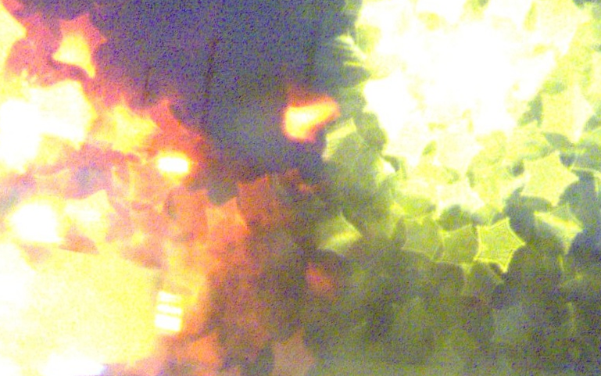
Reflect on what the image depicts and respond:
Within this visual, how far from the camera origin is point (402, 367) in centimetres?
2004

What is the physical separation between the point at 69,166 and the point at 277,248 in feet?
70.7

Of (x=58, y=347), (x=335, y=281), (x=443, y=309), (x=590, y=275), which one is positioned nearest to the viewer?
(x=58, y=347)

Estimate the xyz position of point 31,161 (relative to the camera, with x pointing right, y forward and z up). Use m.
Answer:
(-2.32, 6.80, 0.21)

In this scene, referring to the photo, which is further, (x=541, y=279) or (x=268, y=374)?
(x=541, y=279)

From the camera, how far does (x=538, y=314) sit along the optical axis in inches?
1434

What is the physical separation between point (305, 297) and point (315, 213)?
7.33 m

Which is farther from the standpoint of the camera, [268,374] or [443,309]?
[443,309]

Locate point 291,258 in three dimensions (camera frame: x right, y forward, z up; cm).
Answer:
(-35, 2860, -252)

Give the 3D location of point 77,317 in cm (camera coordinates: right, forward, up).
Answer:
(-208, 713, -116)

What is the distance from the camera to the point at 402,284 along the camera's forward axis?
32.5 meters

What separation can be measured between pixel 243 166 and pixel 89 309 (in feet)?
89.3

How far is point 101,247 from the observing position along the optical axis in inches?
286

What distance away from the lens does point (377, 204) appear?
3917 cm

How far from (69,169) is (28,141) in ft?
1.50

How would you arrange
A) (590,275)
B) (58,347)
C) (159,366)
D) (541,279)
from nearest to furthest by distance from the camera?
(58,347) < (159,366) < (541,279) < (590,275)

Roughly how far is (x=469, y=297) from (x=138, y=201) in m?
28.4

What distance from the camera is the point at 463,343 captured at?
26.2 m

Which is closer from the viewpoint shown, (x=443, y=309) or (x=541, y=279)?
(x=443, y=309)

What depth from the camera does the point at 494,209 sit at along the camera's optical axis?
5941cm

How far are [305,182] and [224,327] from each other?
1496 cm

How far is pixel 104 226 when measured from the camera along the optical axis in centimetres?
738

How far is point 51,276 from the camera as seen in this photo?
22.6ft
